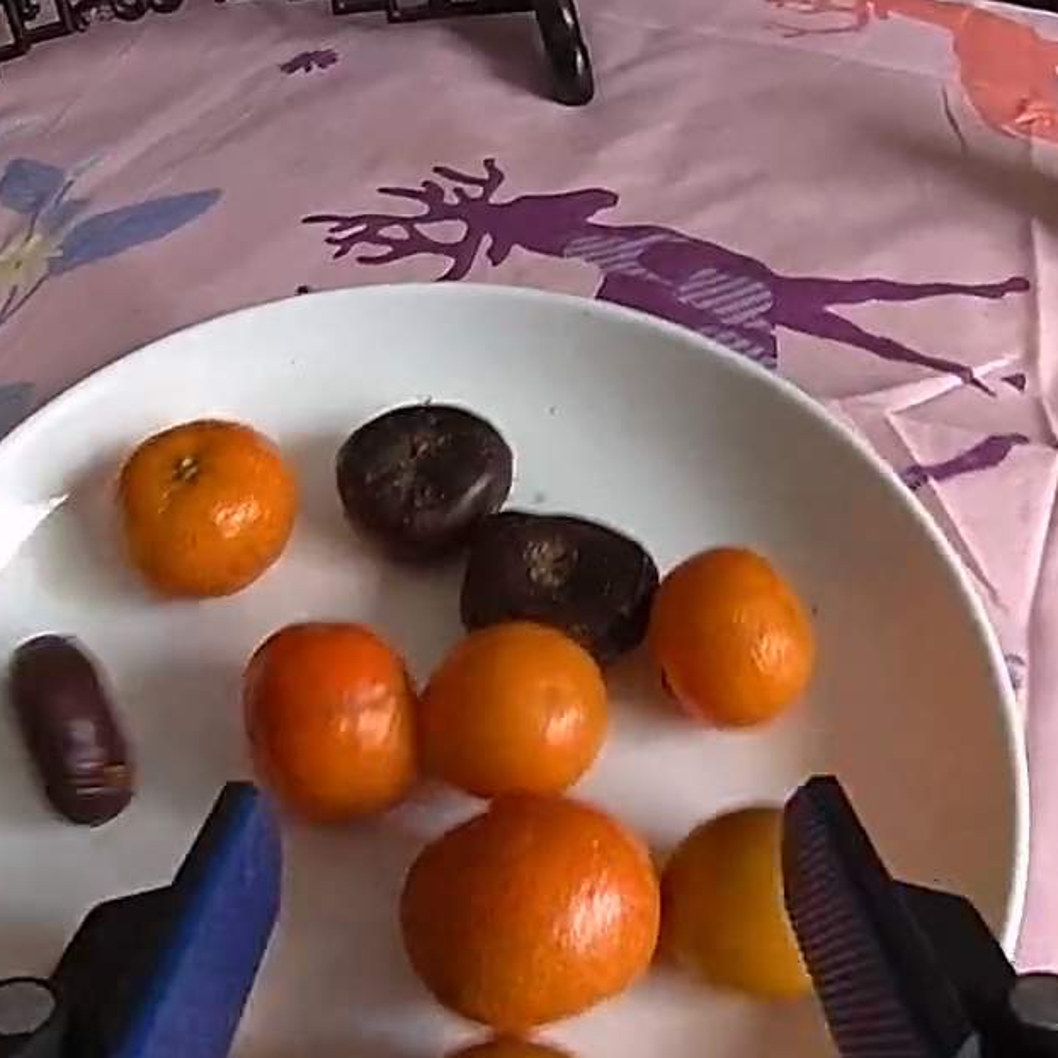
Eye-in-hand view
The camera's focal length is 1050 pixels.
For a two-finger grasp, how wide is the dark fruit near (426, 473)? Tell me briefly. Probably around 4.0 cm.
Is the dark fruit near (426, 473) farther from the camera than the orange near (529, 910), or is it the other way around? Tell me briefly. The more distant is the dark fruit.
